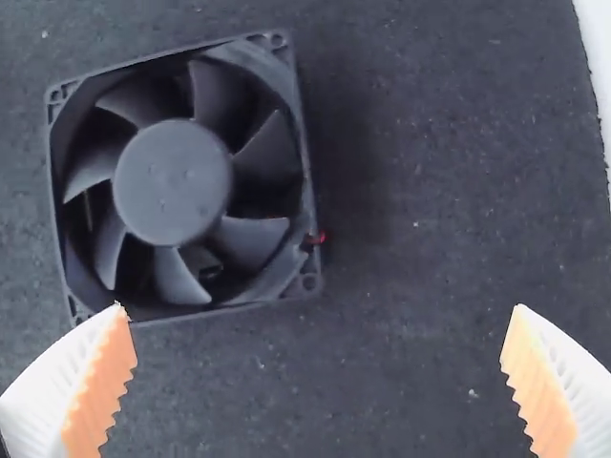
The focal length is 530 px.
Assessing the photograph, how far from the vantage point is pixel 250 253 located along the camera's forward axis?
17.8 centimetres

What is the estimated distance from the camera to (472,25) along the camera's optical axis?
200 mm

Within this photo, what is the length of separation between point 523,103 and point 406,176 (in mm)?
63

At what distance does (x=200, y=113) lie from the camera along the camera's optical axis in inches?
6.79

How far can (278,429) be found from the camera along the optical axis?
209mm

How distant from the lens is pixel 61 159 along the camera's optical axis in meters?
0.170

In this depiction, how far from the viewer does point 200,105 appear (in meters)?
0.172

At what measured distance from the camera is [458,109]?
20.2 cm

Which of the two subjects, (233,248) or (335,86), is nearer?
(233,248)

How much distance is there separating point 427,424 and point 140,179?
0.152m

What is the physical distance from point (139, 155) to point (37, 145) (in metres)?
0.068

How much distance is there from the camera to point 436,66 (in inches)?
7.91

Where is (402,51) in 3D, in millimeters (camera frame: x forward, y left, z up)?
(200, -37, 78)

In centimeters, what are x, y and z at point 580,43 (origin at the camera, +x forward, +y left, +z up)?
(20.1, -12.7, 9.4)

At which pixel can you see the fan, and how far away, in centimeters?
[181,178], 17.2 centimeters

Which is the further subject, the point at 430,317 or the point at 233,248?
the point at 430,317

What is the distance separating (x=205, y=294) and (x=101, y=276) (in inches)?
1.60
